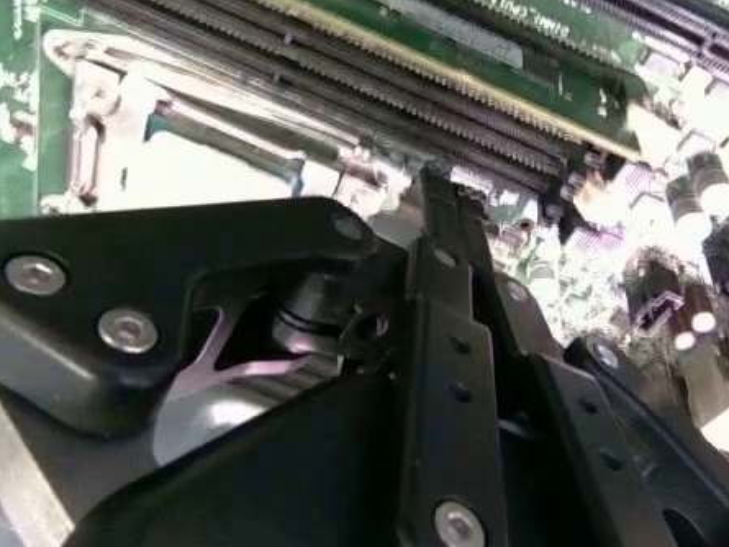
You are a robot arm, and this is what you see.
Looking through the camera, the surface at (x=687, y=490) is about 10 cm away.
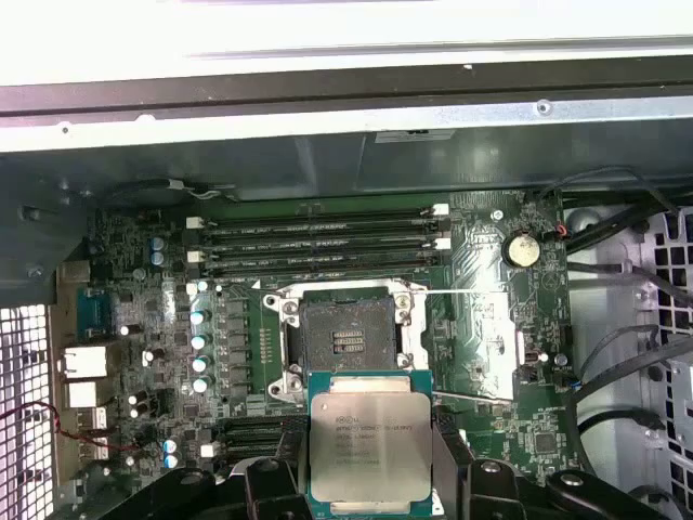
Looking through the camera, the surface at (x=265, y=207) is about 28 cm away.
